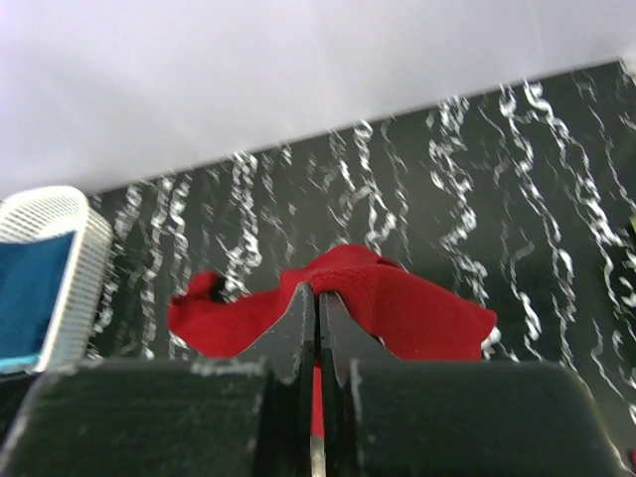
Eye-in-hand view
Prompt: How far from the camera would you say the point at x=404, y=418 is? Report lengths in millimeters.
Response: 31 mm

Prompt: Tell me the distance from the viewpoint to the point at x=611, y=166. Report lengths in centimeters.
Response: 49.6 cm

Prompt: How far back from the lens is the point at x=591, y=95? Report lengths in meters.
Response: 0.537 m

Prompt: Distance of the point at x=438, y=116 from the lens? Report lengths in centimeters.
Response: 60.0 cm

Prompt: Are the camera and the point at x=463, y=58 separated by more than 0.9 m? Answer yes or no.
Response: no

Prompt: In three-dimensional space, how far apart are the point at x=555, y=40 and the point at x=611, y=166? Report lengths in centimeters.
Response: 18.3 cm

